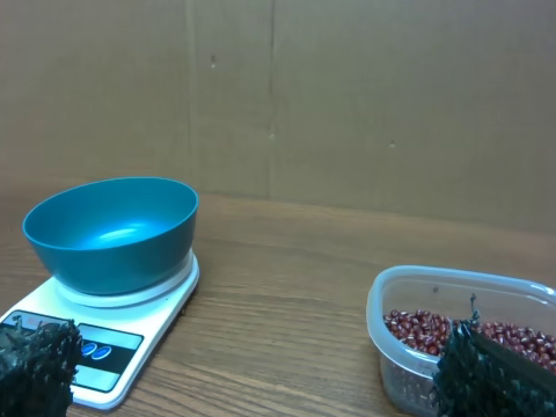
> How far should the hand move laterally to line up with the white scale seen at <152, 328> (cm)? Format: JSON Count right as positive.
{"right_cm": -10.1}
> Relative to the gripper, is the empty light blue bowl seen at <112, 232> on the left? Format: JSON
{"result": true}
